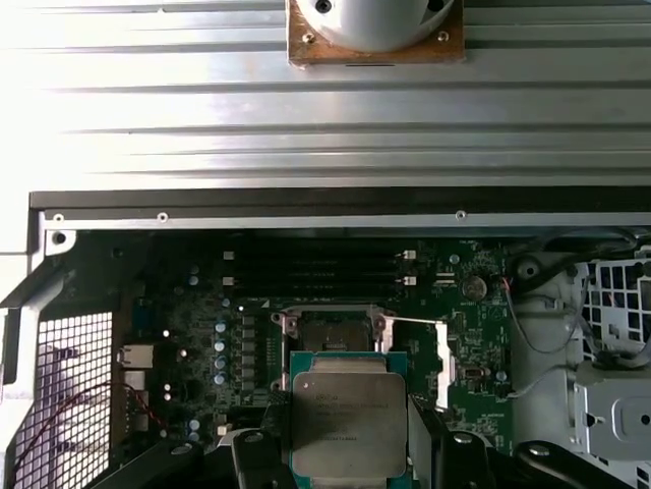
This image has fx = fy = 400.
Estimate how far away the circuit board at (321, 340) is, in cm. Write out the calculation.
Real span ≈ 30.3 cm
Edges: (134, 336), (509, 346)
Span in the image = sqrt((509 - 134)^2 + (346 - 336)^2) = 375 px
Depth = focal length * real span / span in the image = 400 * 30.3 / 375 = 32.3 cm
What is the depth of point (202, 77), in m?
0.37
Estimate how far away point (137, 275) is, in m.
0.32
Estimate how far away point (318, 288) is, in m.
0.33
